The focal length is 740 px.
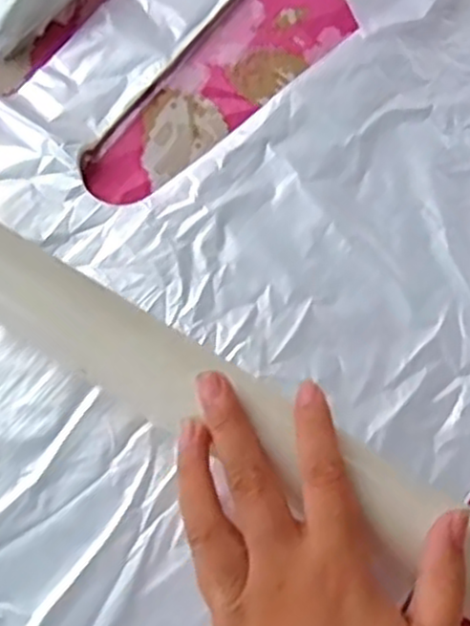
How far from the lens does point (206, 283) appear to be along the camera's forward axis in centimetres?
36.9

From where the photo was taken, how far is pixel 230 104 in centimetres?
39.7

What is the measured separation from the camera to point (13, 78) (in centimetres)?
40.4

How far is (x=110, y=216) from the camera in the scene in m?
0.378

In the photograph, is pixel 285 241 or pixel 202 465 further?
pixel 285 241

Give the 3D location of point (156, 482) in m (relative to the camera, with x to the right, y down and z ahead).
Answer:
(-0.035, 0.076, 0.347)

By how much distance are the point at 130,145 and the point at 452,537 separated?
24.7cm

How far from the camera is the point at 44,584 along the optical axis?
1.090 ft

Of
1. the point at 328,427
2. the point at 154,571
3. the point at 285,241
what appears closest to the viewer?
the point at 328,427

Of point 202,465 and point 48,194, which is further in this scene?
point 48,194

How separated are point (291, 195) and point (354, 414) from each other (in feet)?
0.380

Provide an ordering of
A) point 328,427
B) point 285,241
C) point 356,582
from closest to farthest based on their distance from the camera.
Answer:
point 356,582
point 328,427
point 285,241

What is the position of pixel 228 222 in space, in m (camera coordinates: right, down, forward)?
(-0.003, -0.047, 0.376)

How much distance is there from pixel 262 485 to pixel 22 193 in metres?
0.196

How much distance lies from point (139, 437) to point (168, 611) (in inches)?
2.93

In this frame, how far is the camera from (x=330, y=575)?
10.76 inches

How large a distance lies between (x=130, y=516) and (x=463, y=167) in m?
0.238

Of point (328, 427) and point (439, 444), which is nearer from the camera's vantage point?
point (328, 427)

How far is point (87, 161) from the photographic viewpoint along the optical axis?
1.267ft

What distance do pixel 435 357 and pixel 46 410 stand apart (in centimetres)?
18.5

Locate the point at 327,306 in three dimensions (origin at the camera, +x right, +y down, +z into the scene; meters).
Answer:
(0.046, -0.003, 0.362)

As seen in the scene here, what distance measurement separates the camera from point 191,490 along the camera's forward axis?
29.5 cm

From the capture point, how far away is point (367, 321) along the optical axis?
359mm
